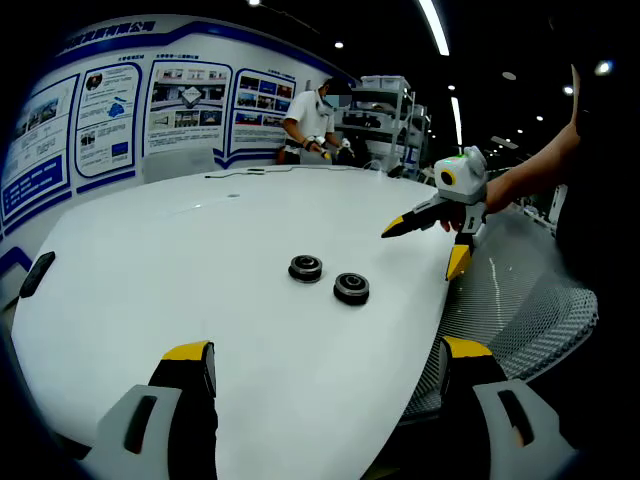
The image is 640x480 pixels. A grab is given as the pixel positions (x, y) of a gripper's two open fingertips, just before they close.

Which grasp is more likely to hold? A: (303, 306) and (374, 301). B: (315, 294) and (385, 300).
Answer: B

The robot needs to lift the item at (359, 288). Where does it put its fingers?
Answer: [[325, 286], [376, 298]]

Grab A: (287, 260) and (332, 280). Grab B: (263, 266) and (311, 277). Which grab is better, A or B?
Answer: A

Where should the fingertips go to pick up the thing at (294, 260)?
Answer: [[280, 269], [328, 274]]

